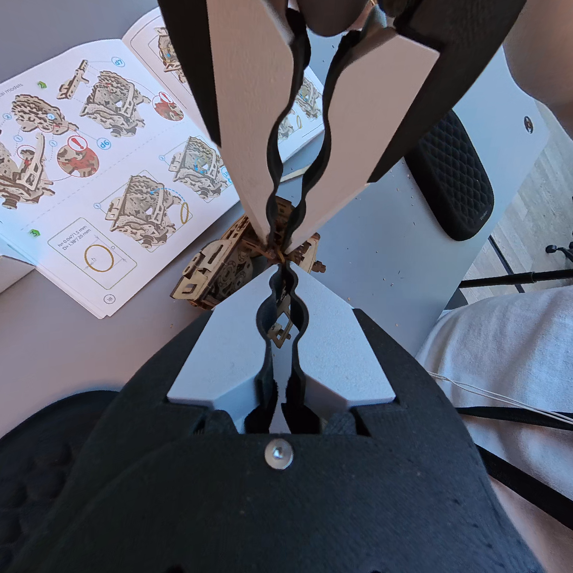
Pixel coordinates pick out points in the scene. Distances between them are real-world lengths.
| the spot at x=172, y=313 → the spot at x=470, y=83 length | 0.192 m |
| distance from camera to the spot at x=470, y=83 | 0.069 m |
| lens-to-spot at x=569, y=383 distance | 0.182 m |
| farther object (the spot at x=450, y=323 | the spot at x=211, y=192) | The spot at x=450, y=323 |
